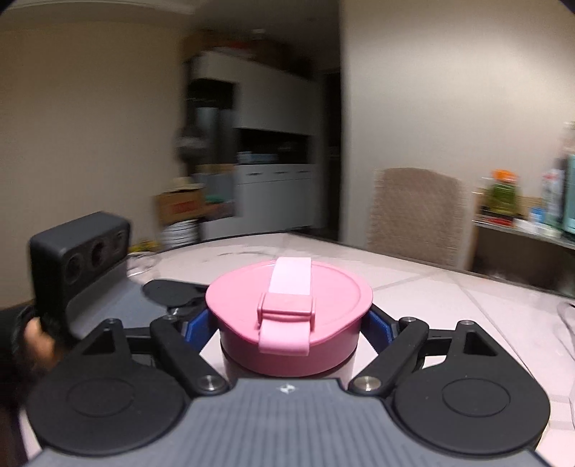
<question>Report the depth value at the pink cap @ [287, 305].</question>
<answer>Maybe 10.8 centimetres.</answer>
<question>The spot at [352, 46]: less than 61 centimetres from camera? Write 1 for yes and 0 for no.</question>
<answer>0</answer>
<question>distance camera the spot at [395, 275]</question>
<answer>49.0 centimetres from the camera.</answer>
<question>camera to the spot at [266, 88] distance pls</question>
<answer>238.3 centimetres from the camera.</answer>
